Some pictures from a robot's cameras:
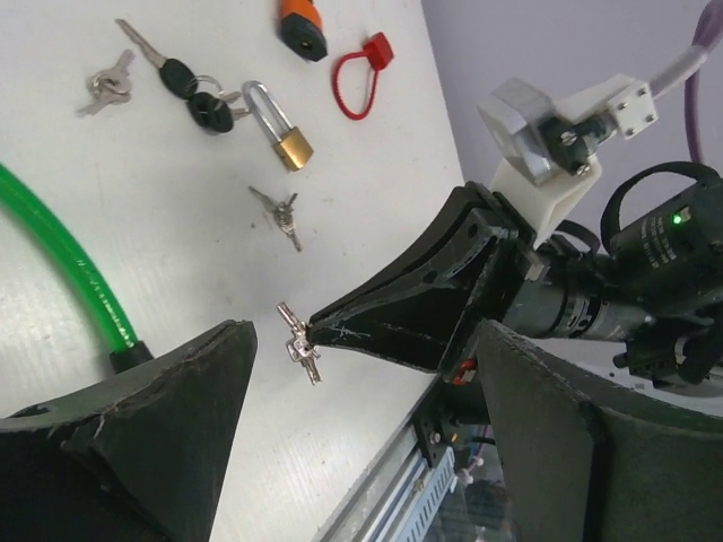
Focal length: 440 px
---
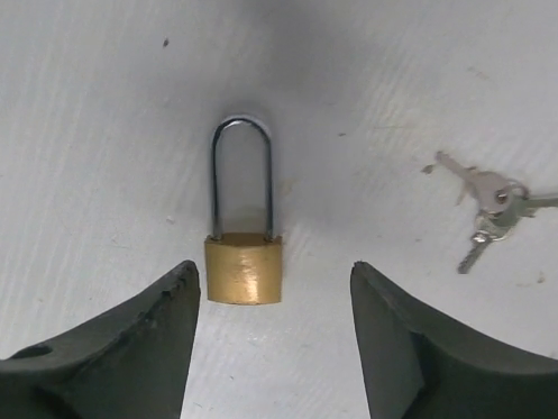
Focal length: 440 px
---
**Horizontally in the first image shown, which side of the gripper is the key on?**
Left

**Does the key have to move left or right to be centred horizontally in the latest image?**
Left

